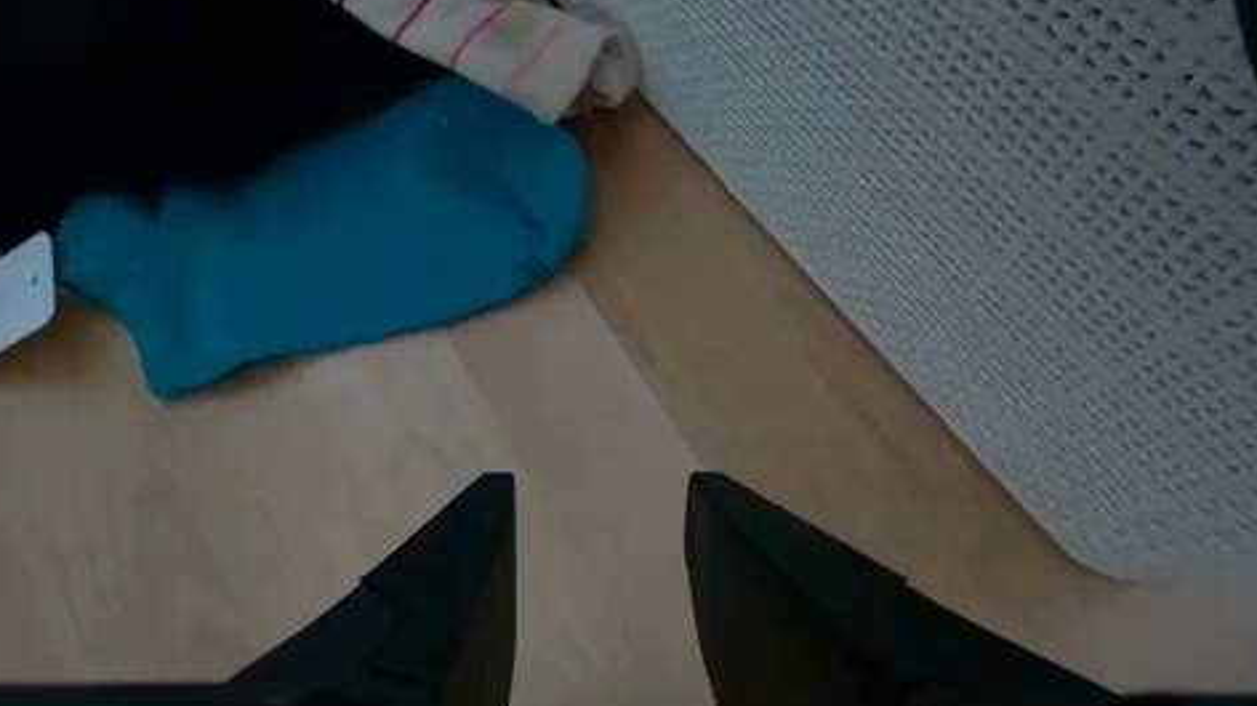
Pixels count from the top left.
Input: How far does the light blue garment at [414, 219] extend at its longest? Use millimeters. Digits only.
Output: 158
